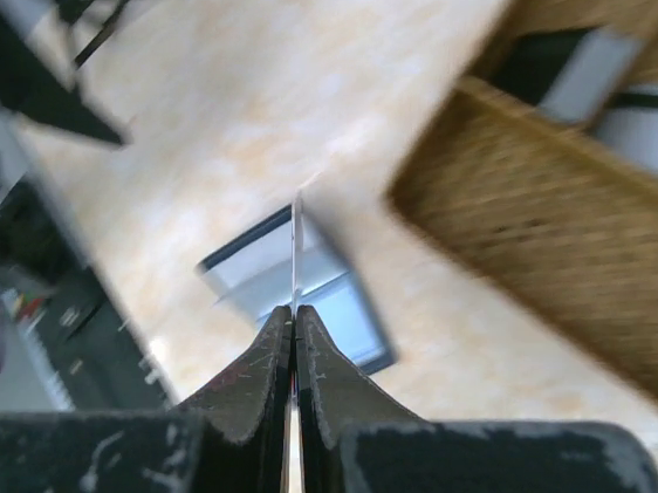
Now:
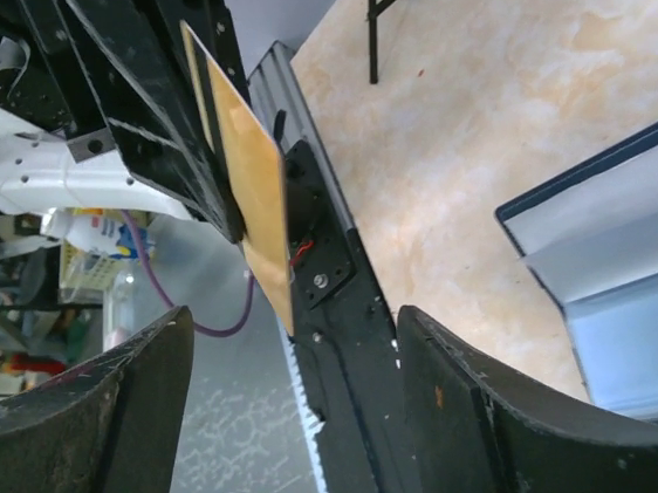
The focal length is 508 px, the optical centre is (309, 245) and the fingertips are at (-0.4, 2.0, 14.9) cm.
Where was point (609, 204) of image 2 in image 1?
[271, 254]
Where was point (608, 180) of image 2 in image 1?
[267, 241]
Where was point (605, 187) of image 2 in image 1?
[266, 245]
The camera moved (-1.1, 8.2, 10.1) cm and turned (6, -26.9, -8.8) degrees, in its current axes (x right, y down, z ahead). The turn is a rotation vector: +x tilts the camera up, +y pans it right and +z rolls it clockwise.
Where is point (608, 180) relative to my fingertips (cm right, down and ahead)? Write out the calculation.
Same point in image 1: (267, 241)
Lens distortion: small
With the camera's turn undone = (267, 241) rotated by (-6, 26.9, 8.8) degrees = (512, 310)
Shift in y = 310 - 180 = 130 px
Pixels from centre = 310 - 245 = 65 px
Depth = (focal length * move down - pixels from centre * move ahead) / shift = (508 * 8.2 - 65 * 10.1) / 130 = (4165.6 - 656.5) / 130 = 3509.1 / 130 = 27.0 cm
Right of the camera ~ 16.1 cm
Down from the camera ~ -3.5 cm
Offset = (right, down, depth) - fingertips = (16.1, -3.5, 27.0) - (-0.4, 2.0, 14.9) = (16.5, -5.5, 12.1) cm
Between the fingers? no
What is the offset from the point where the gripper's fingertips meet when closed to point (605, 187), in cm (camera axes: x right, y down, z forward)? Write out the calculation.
Same point in image 1: (266, 245)
Lens distortion: small
With the camera's turn undone = (266, 245) rotated by (-6, 26.9, 8.8) degrees = (511, 314)
Shift in y = 314 - 187 = 127 px
Pixels from centre = 314 - 245 = 69 px
Depth = (focal length * move down - pixels from centre * move ahead) / shift = (508 * 8.2 - 69 * 10.1) / 127 = (4165.6 - 696.9) / 127 = 3468.7 / 127 = 27.3 cm
Right of the camera ~ 16.1 cm
Down from the camera ~ -3.1 cm
Offset = (right, down, depth) - fingertips = (16.1, -3.1, 27.3) - (-0.4, 2.0, 14.9) = (16.5, -5.1, 12.4) cm
Between the fingers? no
